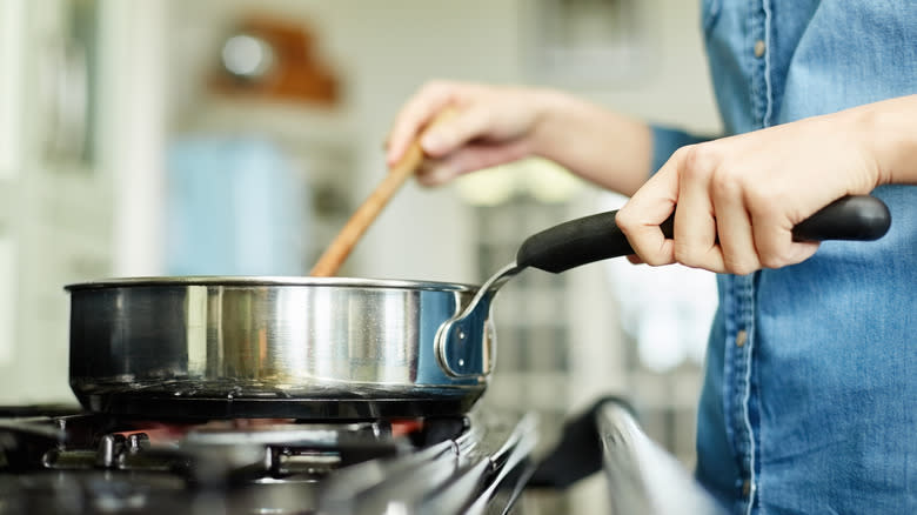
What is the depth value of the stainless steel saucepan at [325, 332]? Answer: 73.8 cm
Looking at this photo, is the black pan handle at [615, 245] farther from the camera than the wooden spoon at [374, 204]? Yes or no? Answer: no
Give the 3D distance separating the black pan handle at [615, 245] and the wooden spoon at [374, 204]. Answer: 29.1 cm
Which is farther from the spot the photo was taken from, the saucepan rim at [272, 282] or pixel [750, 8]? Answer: pixel [750, 8]
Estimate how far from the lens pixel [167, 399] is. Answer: 76.0 cm
